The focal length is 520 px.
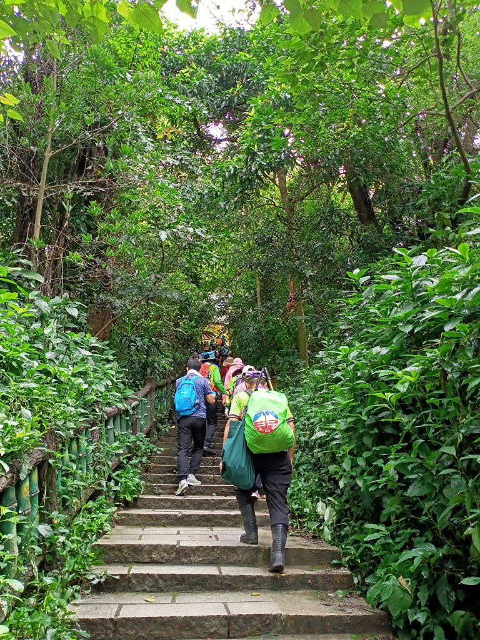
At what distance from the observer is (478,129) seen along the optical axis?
7555mm

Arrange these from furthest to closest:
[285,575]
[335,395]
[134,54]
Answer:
1. [134,54]
2. [335,395]
3. [285,575]

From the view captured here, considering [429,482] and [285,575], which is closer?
[429,482]

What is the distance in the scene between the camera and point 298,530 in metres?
5.07

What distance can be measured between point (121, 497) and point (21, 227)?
3444 millimetres

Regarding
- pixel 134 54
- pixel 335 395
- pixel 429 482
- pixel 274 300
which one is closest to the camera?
pixel 429 482

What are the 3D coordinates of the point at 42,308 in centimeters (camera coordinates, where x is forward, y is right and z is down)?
(470, -180, -11)

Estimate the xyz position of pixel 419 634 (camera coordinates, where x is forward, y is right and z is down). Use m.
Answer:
(3.23, 1.13, 1.97)

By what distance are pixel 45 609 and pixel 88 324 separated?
14.5 feet

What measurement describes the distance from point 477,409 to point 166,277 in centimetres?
526

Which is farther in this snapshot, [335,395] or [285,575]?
[335,395]

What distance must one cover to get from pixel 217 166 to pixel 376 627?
23.8 ft

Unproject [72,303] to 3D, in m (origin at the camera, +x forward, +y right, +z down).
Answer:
(5.33, -1.74, -0.17)

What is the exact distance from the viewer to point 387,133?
267 inches

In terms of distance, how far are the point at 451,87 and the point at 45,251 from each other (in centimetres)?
610

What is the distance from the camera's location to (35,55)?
6.44 m

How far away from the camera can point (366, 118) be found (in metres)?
7.02

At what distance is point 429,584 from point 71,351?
131 inches

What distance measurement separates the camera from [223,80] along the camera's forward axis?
11.8 meters

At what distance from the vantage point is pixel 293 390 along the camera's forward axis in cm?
834

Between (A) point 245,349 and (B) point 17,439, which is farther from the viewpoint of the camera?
(A) point 245,349

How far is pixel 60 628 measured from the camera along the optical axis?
2758 millimetres

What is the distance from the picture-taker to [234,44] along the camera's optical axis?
1176cm
